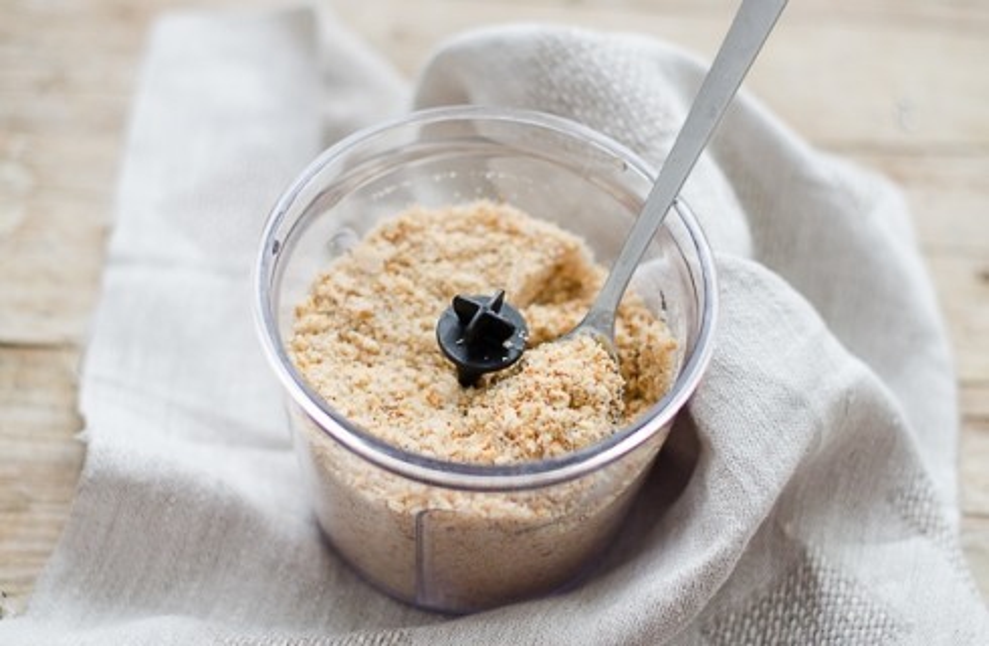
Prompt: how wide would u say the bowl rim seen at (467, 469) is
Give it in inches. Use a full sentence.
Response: The bowl rim seen at (467, 469) is roughly 4.4 inches across.

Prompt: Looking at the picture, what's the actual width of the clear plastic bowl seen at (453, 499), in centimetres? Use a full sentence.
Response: A gripper closing on the clear plastic bowl seen at (453, 499) needs an opening of about 11.8 centimetres.

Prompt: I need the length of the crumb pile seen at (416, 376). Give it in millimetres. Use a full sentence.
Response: The longest side of the crumb pile seen at (416, 376) is approximately 100 millimetres.

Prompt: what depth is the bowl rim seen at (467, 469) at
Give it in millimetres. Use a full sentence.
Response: The depth of the bowl rim seen at (467, 469) is 479 millimetres.

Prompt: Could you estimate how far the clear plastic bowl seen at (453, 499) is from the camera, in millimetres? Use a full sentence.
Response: Along the camera's viewing axis, the clear plastic bowl seen at (453, 499) is 490 millimetres out.

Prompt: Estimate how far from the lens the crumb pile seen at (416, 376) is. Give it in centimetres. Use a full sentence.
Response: Relative to the camera, the crumb pile seen at (416, 376) sits at a depth of 51.7 centimetres.

